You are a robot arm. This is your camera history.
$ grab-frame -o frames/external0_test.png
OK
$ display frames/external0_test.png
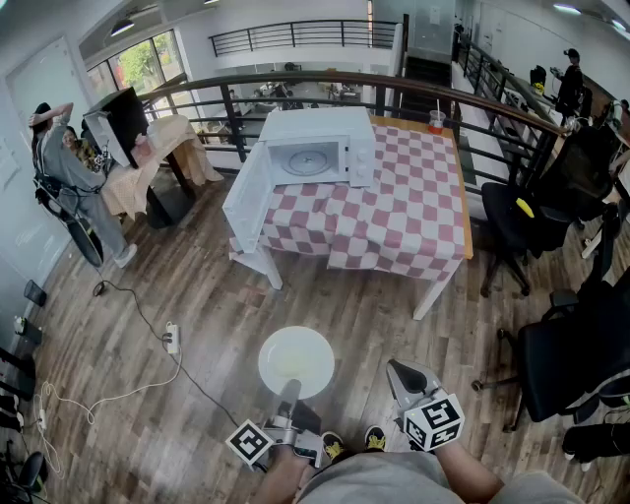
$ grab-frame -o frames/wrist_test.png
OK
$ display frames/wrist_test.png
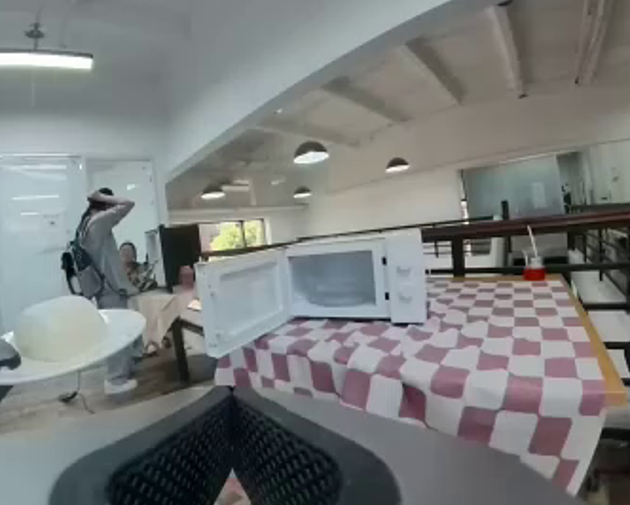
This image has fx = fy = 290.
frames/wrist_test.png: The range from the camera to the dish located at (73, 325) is 0.17 m.
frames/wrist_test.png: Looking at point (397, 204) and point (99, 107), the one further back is point (397, 204).
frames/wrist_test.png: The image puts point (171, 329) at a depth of 2.06 m.
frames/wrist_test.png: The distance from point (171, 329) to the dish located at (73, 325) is 2.18 m.
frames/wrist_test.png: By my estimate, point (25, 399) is 1.42 m from the camera.
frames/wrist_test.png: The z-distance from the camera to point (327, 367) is 0.71 m.
